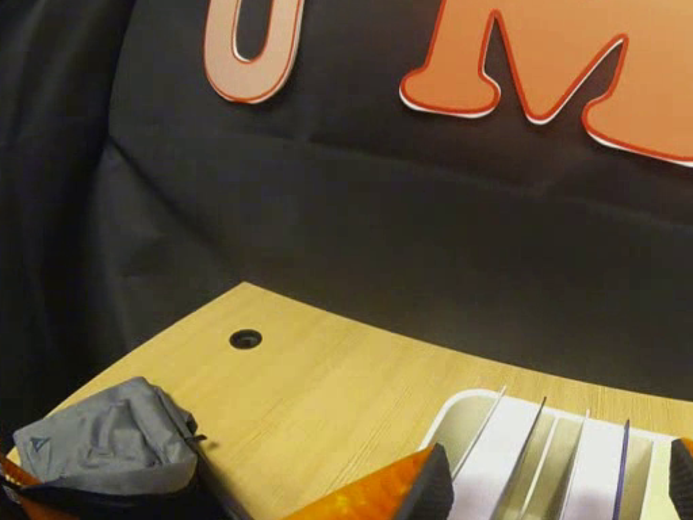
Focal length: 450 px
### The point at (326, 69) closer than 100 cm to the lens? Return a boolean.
True

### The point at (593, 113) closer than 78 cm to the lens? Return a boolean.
True

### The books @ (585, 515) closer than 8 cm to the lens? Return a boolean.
False

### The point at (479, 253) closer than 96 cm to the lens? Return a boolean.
True

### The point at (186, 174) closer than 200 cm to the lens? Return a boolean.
True

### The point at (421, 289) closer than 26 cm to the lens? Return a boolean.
False

